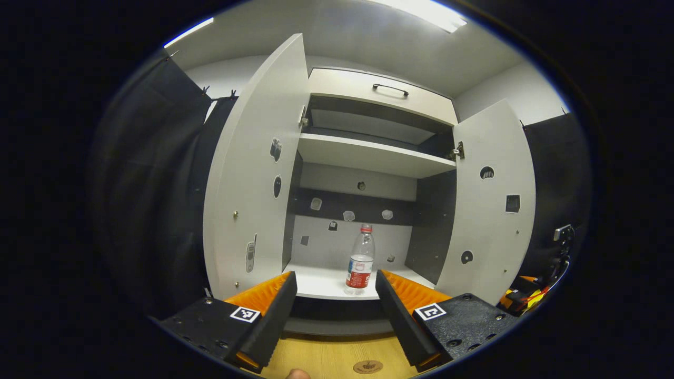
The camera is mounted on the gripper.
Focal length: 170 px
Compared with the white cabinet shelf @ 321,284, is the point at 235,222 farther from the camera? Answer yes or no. no
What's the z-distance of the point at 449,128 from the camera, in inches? 17.9
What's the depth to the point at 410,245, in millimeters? 631
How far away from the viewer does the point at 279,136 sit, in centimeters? 25.2
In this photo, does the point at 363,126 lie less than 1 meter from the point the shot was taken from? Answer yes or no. yes
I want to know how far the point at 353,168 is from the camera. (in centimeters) 66.0
